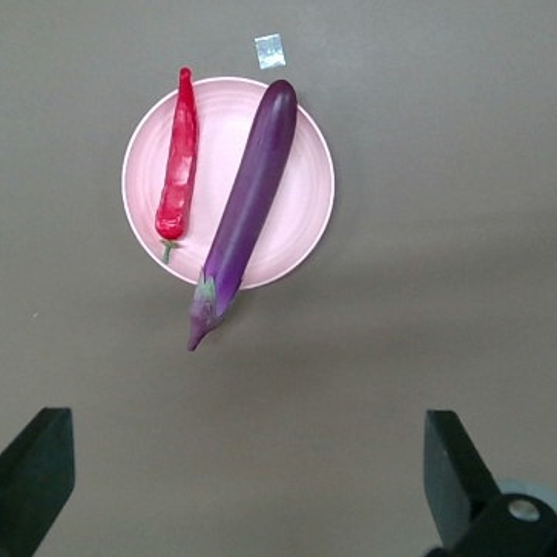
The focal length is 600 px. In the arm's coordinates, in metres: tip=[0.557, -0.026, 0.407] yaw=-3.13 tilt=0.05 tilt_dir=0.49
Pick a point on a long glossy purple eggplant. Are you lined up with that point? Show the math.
Long glossy purple eggplant: at (275, 121)
Where the gripper would land: (297, 217)
Offset right in the picture ≈ -0.017 m
Offset up in the picture ≈ 0.088 m
Picture right, in the arm's axes = (cos(yaw), sin(yaw)) = (cos(-3.13), sin(-3.13)) = (-1.000, -0.012)
Picture up, in the arm's axes = (-sin(yaw), cos(yaw)) = (0.012, -1.000)
Move = offset right · picture right + offset up · picture up = -0.017 · (-1.000, -0.012) + 0.088 · (0.012, -1.000) = (0.018, -0.088) m
Goal = tip + move = (0.557, -0.026) + (0.018, -0.088) = (0.575, -0.114) m
Distance to move = √(0.018² + (-0.088)²) = 0.090 m
Lined up (within 0.02 m)? 0.090 ≥ 0.02, so no
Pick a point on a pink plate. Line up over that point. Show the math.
Pink plate: at (227, 100)
Where the gripper would land: (297, 217)
Offset right in the picture ≈ -0.064 m
Offset up in the picture ≈ 0.110 m
Picture right, in the arm's axes = (cos(yaw), sin(yaw)) = (cos(-3.13), sin(-3.13)) = (-1.000, -0.012)
Picture up, in the arm's axes = (-sin(yaw), cos(yaw)) = (0.012, -1.000)
Move = offset right · picture right + offset up · picture up = -0.064 · (-1.000, -0.012) + 0.110 · (0.012, -1.000) = (0.065, -0.109) m
Goal = tip + move = (0.557, -0.026) + (0.065, -0.109) = (0.622, -0.135) m
Distance to move = √(0.065² + (-0.109)²) = 0.127 m
Already lined up (within 0.02 m)? 0.127 ≥ 0.02, so no
